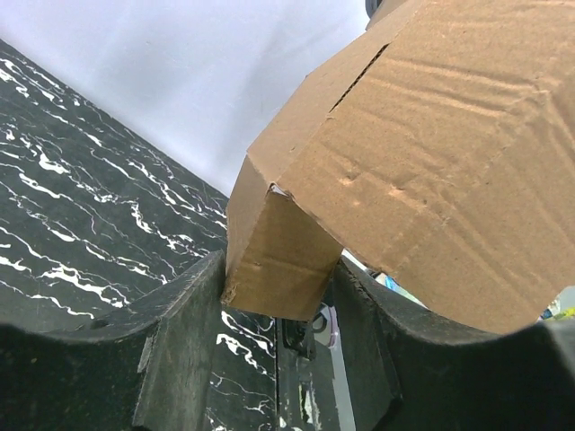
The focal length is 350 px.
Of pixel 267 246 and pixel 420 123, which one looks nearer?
pixel 420 123

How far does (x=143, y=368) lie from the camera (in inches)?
2.63

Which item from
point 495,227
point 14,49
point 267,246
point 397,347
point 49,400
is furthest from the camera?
point 14,49

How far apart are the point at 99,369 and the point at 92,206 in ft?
1.65

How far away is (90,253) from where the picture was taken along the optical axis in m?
0.44

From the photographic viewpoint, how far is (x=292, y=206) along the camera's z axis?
126 millimetres

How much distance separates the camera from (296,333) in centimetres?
60.6

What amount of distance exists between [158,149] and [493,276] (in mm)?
723

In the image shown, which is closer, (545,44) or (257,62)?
(545,44)

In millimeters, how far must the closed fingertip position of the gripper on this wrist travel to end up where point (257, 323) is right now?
442

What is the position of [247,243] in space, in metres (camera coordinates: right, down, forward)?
(-0.012, 0.009, 0.128)

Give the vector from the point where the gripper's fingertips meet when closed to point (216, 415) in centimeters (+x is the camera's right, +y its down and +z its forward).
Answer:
(-7.2, 20.9, 25.3)

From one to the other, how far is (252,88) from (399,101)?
2.170 feet

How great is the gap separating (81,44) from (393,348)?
80.2 centimetres

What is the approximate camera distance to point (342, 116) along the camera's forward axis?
118 millimetres

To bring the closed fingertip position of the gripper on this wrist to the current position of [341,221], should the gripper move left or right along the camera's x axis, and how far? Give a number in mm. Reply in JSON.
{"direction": "right", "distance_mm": 19}

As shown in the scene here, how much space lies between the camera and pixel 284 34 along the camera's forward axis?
67.3 cm

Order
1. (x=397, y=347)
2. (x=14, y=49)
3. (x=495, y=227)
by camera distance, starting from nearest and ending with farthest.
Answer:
(x=397, y=347)
(x=495, y=227)
(x=14, y=49)

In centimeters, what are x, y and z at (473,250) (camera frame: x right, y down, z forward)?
(5.2, 0.9, 9.5)

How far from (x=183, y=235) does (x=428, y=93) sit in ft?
1.76

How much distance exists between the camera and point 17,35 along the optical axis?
64.0 centimetres

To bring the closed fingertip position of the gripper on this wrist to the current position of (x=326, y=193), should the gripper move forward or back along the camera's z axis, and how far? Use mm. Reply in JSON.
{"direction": "back", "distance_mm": 42}

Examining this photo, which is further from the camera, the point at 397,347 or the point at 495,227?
the point at 495,227

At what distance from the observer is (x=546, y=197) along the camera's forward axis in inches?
3.76

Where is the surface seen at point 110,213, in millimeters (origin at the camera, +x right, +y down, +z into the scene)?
(-248, -7, 508)

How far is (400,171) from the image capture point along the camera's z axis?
0.10 meters

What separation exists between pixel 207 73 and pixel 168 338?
0.71 meters
